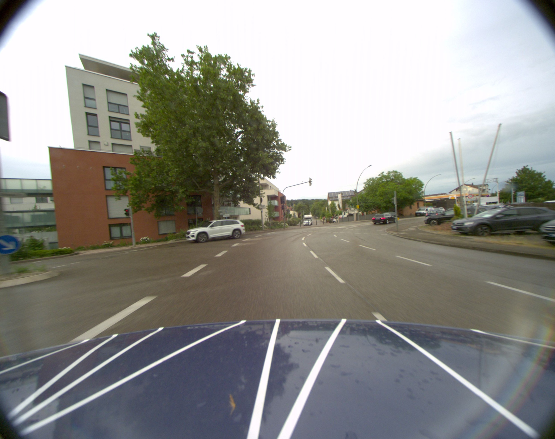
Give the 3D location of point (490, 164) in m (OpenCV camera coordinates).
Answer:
(14.49, -3.89, 13.34)

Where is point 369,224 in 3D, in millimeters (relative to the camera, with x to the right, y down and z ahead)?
(12272, 456, 26304)

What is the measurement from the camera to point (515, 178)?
41.9 m

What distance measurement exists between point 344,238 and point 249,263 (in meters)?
9.60

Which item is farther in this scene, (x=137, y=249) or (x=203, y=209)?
(x=203, y=209)

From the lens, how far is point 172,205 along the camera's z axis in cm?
1818

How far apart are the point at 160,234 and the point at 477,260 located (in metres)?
25.2

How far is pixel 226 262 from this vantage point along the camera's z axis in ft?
25.8

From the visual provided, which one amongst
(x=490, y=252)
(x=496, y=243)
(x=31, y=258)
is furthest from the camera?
(x=31, y=258)

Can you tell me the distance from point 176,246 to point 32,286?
27.7 ft

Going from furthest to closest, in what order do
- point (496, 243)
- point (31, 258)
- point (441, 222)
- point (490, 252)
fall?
point (441, 222) → point (31, 258) → point (496, 243) → point (490, 252)

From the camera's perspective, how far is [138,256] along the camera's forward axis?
10.4m

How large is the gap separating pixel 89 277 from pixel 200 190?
1399 cm

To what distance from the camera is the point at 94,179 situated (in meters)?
18.7

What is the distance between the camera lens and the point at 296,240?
14233mm

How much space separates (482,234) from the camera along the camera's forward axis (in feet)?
34.2

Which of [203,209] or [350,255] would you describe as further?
[203,209]

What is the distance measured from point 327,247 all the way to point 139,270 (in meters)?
8.59

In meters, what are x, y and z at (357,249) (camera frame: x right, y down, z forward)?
(3.88, 1.38, 9.63)

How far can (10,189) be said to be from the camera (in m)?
16.4

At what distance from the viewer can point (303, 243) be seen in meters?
12.7

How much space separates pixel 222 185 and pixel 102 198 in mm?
11440
